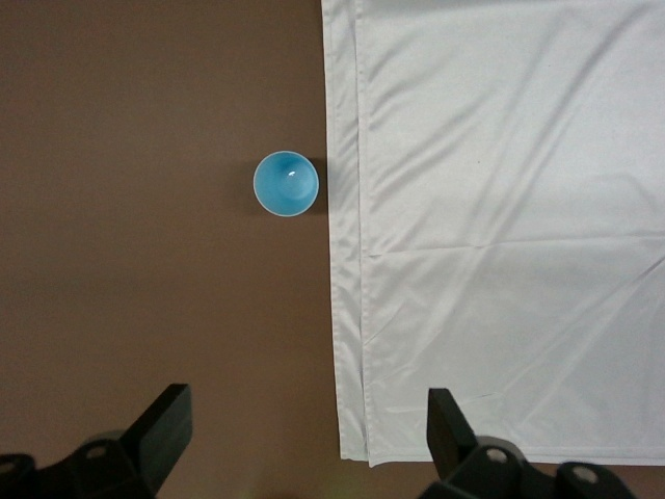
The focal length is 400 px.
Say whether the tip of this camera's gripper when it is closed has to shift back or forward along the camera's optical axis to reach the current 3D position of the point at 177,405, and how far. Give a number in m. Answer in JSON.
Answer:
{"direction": "back", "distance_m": 0.027}

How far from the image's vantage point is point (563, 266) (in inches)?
22.15

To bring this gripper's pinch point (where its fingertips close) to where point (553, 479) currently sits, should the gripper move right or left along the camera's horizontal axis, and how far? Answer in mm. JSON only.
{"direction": "right", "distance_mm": 66}

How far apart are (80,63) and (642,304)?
2.759 ft

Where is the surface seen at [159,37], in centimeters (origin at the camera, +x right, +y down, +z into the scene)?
(-22.8, -28.0, 51.7)

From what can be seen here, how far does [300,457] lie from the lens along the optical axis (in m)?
0.648

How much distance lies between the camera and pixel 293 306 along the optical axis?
0.592 m

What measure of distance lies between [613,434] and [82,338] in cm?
83.2

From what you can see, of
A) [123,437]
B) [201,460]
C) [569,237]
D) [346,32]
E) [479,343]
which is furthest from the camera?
[201,460]

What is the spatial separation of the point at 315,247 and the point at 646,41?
1.617ft

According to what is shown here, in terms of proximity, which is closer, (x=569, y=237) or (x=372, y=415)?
(x=569, y=237)

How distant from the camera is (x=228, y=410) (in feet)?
2.077

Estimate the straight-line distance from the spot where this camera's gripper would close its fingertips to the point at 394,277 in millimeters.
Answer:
422

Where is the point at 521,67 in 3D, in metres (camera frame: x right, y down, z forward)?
(0.236, -0.238, 0.508)

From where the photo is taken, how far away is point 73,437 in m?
0.654

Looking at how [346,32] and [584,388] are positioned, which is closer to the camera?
[346,32]

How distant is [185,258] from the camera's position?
58.1 cm

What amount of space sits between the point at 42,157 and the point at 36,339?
27.9cm

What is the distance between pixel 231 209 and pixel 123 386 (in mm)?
337

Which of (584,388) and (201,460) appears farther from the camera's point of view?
(201,460)

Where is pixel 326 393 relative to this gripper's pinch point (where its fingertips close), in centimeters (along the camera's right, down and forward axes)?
(-0.3, 15.3, 45.7)

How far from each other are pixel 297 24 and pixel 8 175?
17.84 inches

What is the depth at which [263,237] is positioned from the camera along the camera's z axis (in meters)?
0.571

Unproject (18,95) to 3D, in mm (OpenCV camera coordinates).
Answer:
(-427, -214, 538)

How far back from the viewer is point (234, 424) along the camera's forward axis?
639 millimetres

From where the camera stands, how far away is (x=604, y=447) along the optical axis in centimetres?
62.2

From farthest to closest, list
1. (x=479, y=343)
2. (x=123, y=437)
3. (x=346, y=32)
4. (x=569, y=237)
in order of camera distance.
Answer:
(x=479, y=343) → (x=569, y=237) → (x=346, y=32) → (x=123, y=437)
